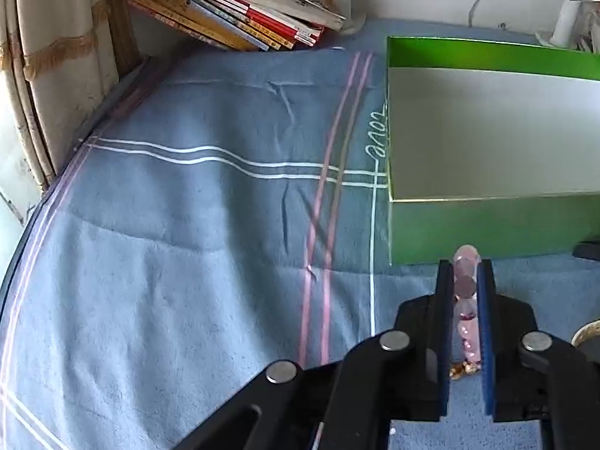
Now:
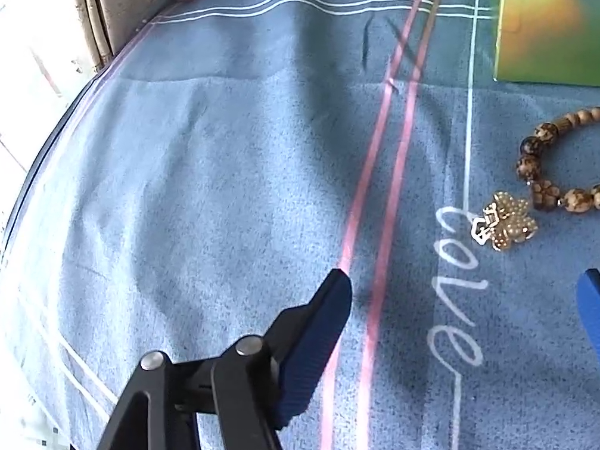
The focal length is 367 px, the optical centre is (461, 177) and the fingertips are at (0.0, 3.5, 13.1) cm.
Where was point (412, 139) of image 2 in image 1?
[330, 323]
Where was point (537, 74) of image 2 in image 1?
[424, 256]
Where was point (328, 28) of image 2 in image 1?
[251, 195]
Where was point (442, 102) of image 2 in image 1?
[351, 288]
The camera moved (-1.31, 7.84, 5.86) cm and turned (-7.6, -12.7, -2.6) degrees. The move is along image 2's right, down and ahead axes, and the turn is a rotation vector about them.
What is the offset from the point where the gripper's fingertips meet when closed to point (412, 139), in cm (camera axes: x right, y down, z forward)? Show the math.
Same point in image 1: (330, 323)
Lens distortion: too large to triangulate
Depth ~ 17.4 cm
Right of the camera = (x - centre x) * depth / focal length = (412 - 461) * 17.4 / 367 = -2.3 cm
Down from the camera = (y - centre y) * depth / focal length = (139 - 177) * 17.4 / 367 = -1.8 cm
Offset = (right, down, depth) - fingertips = (-2.3, -1.8, 17.4) - (0.0, 3.5, 13.1) = (-2.3, -5.3, 4.3) cm
Between the fingers? no
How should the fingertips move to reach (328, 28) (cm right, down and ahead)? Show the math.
Same point in image 1: (251, 195)
Lens distortion: too large to triangulate
Depth ~ 23.5 cm
Right of the camera ~ -9.5 cm
Down from the camera ~ -10.6 cm
Offset = (right, down, depth) - fingertips = (-9.5, -10.6, 23.5) - (0.0, 3.5, 13.1) = (-9.5, -14.1, 10.4) cm
Between the fingers? no
